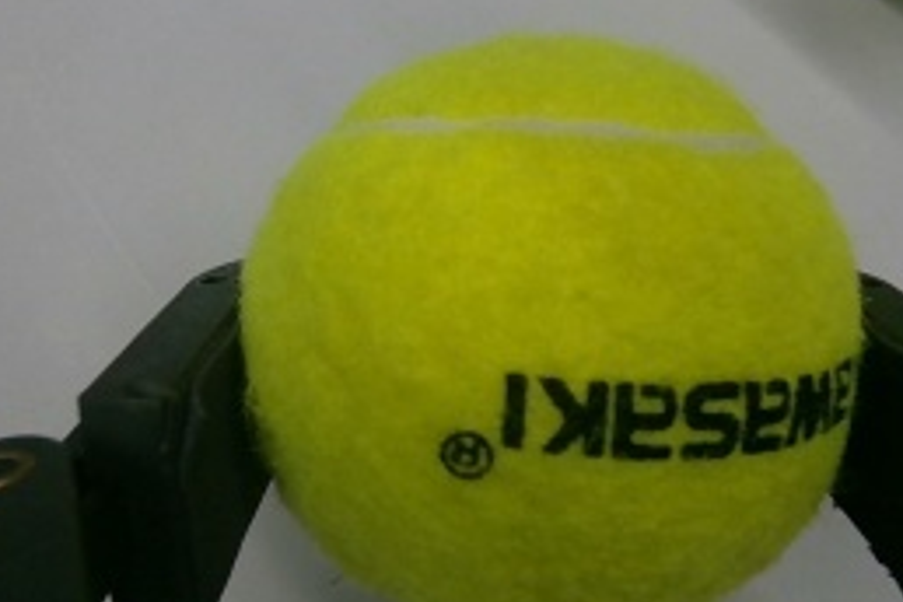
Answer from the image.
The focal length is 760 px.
Operator: Planning a pinch grasp on the tennis ball located at (554, 288): how wide is it (metres)?
Robot: approx. 0.055m
Operator: Let me know the depth of the tennis ball located at (554, 288). I need it in metres.
Robot: approx. 0.060m
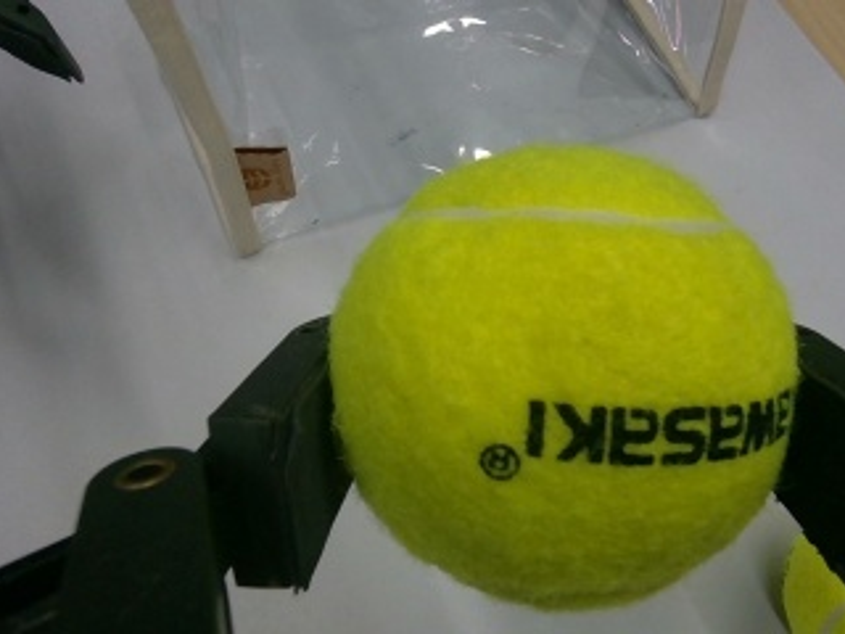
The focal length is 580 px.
Operator: Planning a pinch grasp on the small brown tag: how wide is it (metres)?
Robot: approx. 0.017m
Operator: Let me know the depth of the small brown tag. I need it in metres.
Robot: approx. 0.201m
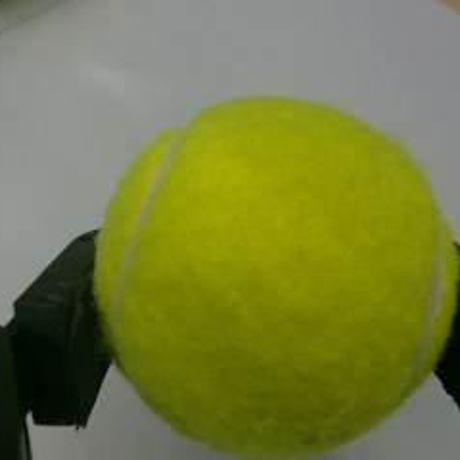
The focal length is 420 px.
Operator: Let me know the depth of the tennis ball. I need it in metres.
Robot: approx. 0.059m
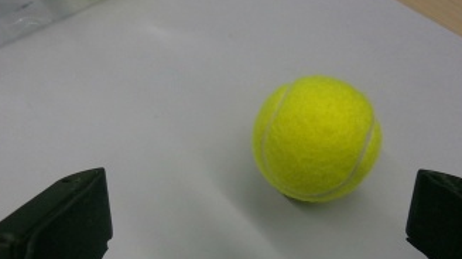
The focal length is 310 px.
Operator: Let me know the depth of the tennis ball. I need it in metres.
Robot: approx. 0.137m
